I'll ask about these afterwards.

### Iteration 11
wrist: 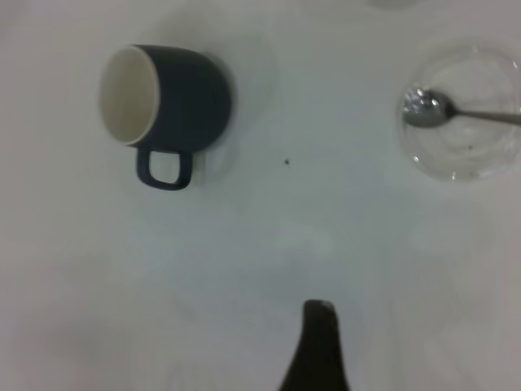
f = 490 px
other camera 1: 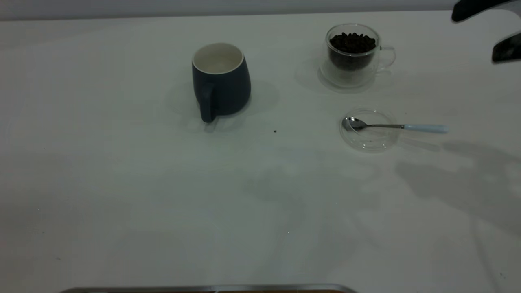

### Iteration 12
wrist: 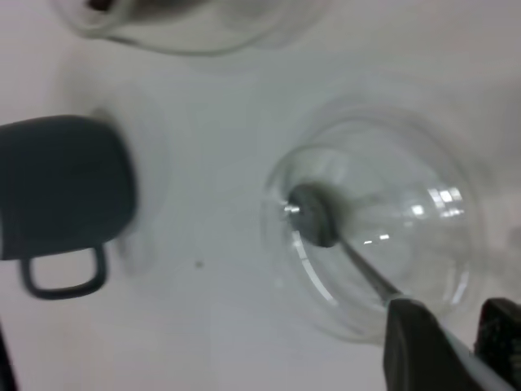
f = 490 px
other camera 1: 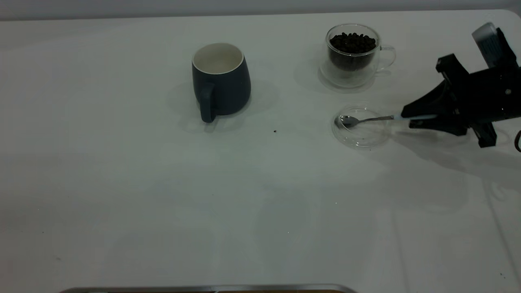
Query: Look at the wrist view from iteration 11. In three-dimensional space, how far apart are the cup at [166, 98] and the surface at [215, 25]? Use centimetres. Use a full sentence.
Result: A straight line from the cup at [166, 98] to the surface at [215, 25] would be 11.6 cm long.
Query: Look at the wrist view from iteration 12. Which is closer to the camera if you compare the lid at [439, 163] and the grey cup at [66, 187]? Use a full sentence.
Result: Between the lid at [439, 163] and the grey cup at [66, 187], the lens is nearest to the lid.
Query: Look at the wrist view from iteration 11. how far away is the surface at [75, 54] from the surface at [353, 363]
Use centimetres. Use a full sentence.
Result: Measured point to point, the surface at [353, 363] and the surface at [75, 54] are 46.5 cm apart.
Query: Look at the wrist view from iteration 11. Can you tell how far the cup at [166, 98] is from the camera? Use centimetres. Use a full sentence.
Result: The estimated depth of the cup at [166, 98] from the camera is 38.7 cm.
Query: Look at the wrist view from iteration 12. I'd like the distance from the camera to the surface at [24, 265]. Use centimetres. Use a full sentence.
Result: The surface at [24, 265] has a depth from the camera of 32.6 cm.
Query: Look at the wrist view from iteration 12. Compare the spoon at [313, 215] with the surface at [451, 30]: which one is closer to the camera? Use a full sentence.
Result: Of the spoon at [313, 215] and the surface at [451, 30], the camera is closer to the surface at [451, 30].
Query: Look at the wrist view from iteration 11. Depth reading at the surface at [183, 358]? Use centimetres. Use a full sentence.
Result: The z-distance from the camera to the surface at [183, 358] is 51.4 cm.
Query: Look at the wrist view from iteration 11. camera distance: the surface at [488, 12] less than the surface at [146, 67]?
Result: yes
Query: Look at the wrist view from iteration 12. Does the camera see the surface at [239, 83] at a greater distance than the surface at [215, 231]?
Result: no
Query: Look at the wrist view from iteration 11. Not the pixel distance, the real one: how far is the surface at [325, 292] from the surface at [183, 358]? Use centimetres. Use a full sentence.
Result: The distance from the surface at [325, 292] to the surface at [183, 358] is 19.3 cm.
